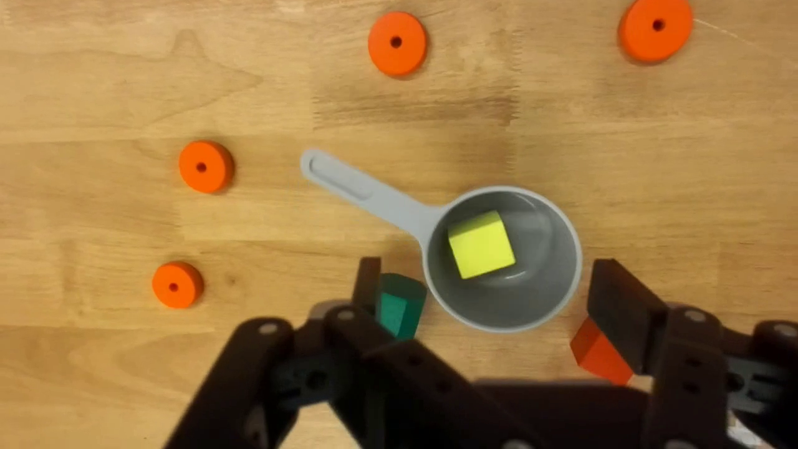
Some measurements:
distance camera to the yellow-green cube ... 280 mm
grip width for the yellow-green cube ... 35 mm
